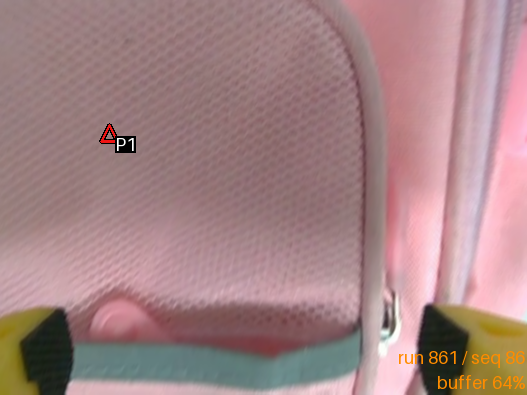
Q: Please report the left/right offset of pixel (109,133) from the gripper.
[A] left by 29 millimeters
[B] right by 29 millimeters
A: [A] left by 29 millimeters
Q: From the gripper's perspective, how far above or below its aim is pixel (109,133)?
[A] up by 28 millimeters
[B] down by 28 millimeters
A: [A] up by 28 millimeters
